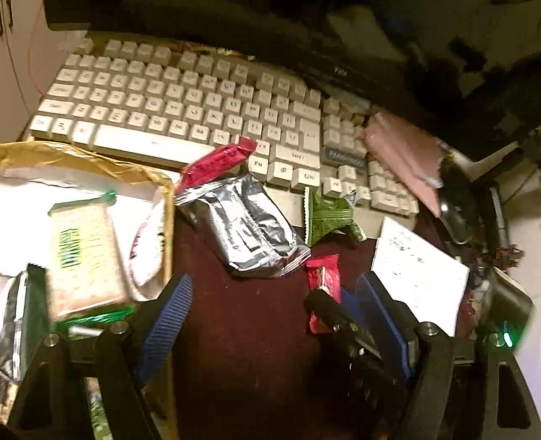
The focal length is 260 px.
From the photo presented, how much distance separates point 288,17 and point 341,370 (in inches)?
12.71

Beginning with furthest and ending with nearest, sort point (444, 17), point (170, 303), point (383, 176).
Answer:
point (383, 176)
point (444, 17)
point (170, 303)

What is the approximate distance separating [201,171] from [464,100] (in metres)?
0.346

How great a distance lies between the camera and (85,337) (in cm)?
9.9

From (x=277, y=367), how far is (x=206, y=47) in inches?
11.94

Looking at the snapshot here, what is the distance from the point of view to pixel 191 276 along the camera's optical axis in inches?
7.29

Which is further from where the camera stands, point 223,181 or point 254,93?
point 254,93

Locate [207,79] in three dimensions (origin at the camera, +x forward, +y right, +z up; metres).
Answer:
(0.214, -0.060, 0.130)

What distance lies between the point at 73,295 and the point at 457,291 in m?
0.398

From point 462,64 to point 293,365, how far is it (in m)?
0.361

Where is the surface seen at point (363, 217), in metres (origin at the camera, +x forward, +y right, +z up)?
(0.267, 0.100, 0.003)

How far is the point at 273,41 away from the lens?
0.718ft

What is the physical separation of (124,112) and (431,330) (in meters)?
0.244

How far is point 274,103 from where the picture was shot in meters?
0.239

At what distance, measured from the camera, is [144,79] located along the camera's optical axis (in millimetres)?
192

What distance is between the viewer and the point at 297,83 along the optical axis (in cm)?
25.6

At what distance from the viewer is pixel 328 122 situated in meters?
0.259

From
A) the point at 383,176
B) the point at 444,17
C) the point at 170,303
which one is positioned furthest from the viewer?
the point at 383,176

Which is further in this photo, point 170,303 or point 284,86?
point 284,86

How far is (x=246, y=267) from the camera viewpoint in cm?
18.3

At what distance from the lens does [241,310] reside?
189mm

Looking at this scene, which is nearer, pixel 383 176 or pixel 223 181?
pixel 223 181

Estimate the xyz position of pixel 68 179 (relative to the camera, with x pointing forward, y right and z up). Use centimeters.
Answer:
(15.6, -15.7, 2.9)
